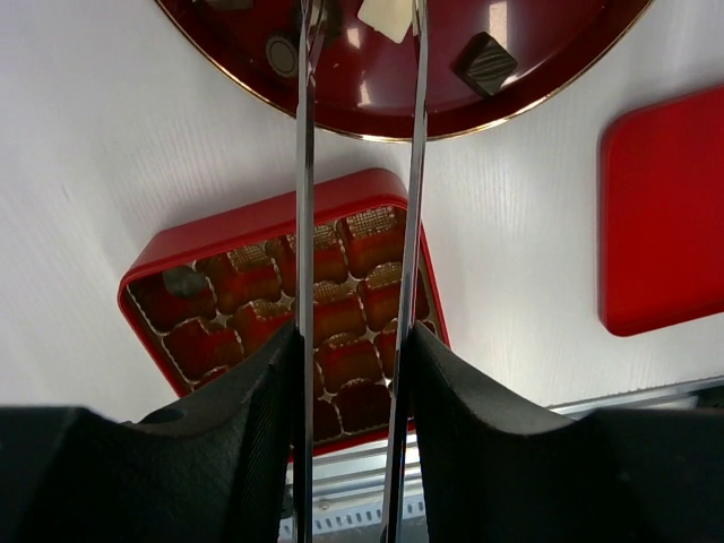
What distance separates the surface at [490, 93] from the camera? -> 0.255 m
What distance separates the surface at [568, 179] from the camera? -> 0.304 m
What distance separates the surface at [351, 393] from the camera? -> 0.348 m
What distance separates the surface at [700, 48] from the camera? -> 0.269 m
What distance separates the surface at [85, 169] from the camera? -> 0.274 m
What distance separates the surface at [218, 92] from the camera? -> 0.259 m
